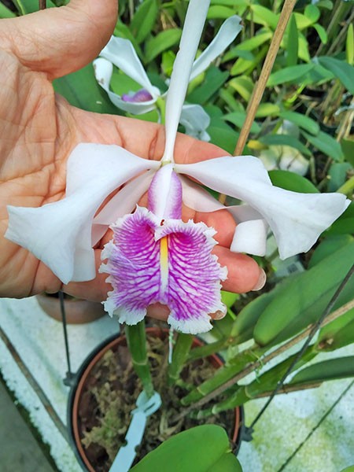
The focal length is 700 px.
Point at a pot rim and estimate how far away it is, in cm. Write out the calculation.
Position in the image: (87, 370)
Opposite edges: (68, 396), (241, 407)
Span in pixels = √((241 - 68)² + (407 - 396)²) = 173 px
True span ≈ 13.9 cm
Depth = focal length · true span / span in pixels = 700 · 13.9 / 173 = 56.2 cm
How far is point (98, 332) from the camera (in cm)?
66.8
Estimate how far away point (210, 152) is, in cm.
47.0
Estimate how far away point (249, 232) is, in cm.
42.8
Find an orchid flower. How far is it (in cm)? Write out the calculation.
Position in the image: (149, 90)
Opposite edges: (98, 82), (235, 37)
Span in pixels = √((235 - 98)² + (82 - 37)²) = 144 px
True span ≈ 10.8 cm
Depth = focal length · true span / span in pixels = 700 · 10.8 / 144 = 52.5 cm
